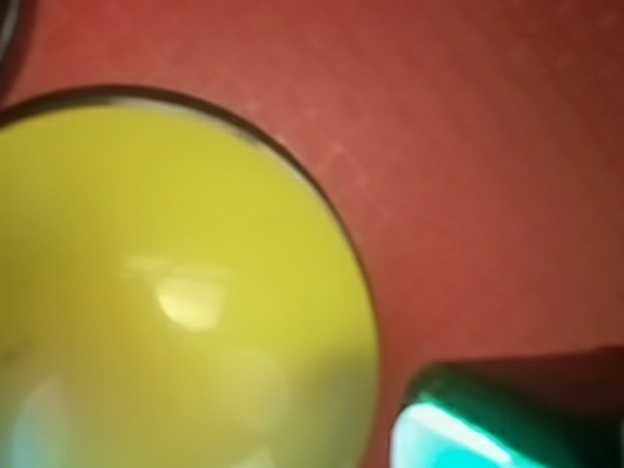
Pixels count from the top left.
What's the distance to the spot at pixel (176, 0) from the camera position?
About 3.7 inches

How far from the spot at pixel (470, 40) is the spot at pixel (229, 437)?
About 3.6 inches

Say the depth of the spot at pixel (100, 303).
About 2.5 inches

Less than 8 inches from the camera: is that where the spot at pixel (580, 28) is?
Yes

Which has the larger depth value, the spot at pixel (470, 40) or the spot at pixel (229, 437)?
The spot at pixel (470, 40)

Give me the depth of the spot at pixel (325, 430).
About 2.9 inches

